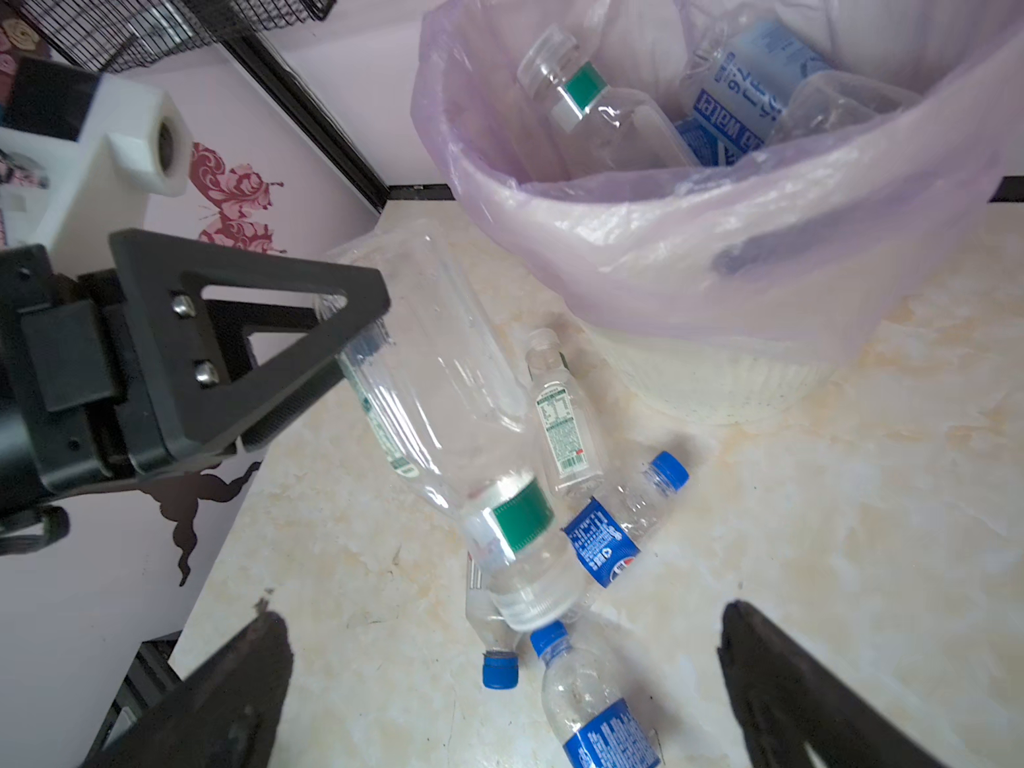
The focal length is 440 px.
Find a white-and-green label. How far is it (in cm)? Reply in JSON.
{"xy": [559, 421], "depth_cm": 40.3}
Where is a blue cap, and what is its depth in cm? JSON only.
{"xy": [497, 661], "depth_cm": 36.8}
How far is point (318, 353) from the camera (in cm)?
15.3
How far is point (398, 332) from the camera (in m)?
0.187
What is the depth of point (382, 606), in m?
0.478
